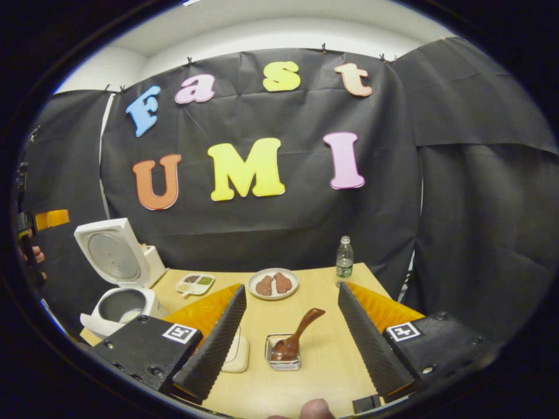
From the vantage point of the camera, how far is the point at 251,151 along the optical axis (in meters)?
0.843

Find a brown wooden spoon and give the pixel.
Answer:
(301,330)

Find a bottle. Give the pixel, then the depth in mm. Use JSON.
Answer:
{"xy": [343, 259], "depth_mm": 582}

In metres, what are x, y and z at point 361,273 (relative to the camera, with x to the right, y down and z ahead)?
(0.332, 0.298, 0.670)

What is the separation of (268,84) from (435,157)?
0.966 metres

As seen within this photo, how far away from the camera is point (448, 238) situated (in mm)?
602

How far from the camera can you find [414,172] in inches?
31.49

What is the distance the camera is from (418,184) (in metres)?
0.805

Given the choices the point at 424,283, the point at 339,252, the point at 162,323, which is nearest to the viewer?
the point at 162,323

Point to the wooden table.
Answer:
(323, 372)

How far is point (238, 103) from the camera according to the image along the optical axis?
0.801 metres

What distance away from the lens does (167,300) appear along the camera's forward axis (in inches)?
22.73

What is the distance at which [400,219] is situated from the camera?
0.848 metres

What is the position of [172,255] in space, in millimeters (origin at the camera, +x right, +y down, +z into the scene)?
(-593, 280, 882)

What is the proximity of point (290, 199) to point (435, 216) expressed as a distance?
75.9 cm

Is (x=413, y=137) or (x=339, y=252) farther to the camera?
(x=413, y=137)

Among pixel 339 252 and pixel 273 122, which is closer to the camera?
pixel 339 252

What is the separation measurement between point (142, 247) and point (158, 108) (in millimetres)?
857

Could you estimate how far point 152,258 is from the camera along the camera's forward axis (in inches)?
28.44

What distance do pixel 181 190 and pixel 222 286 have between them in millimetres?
557

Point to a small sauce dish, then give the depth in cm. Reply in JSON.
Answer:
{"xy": [195, 283], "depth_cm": 70.4}

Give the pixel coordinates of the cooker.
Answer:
(119,303)

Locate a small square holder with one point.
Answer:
[282,359]
